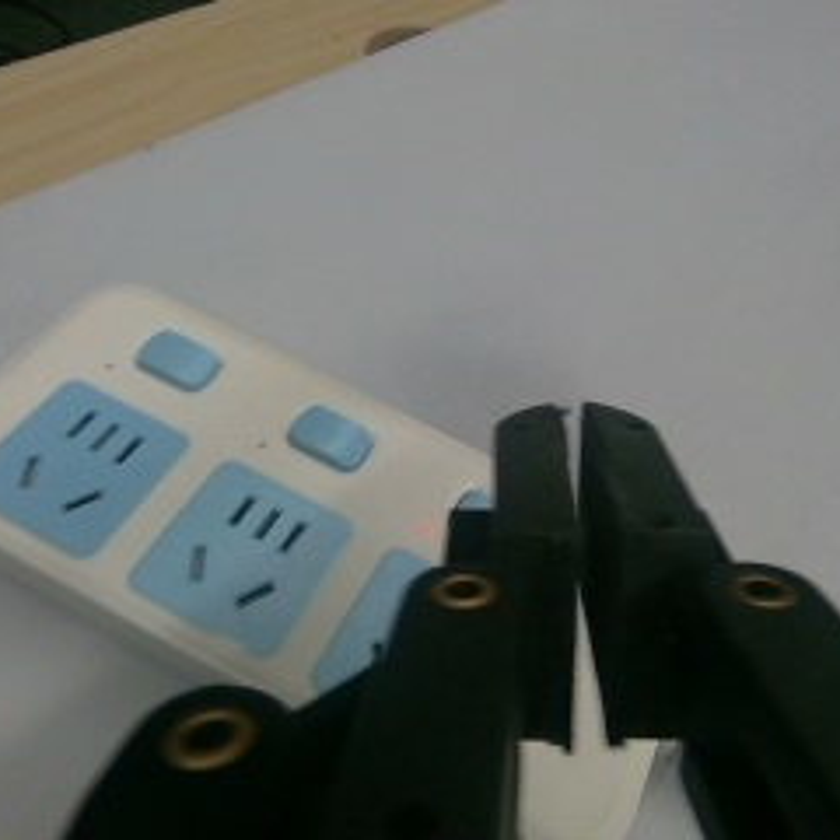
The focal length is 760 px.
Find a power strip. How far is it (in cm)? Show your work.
Pixel: (215, 498)
Endpoints: (121, 627), (262, 349)
Apparent size = sqrt((262 - 121)**2 + (627 - 349)**2) = 312 px
Real size ~ 7.1 cm
Distance = focal length * real size / apparent size = 760 * 7.1 / 312 = 17.3 cm
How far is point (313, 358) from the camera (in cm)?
22.5
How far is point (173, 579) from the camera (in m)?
0.15
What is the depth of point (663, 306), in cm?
26.2
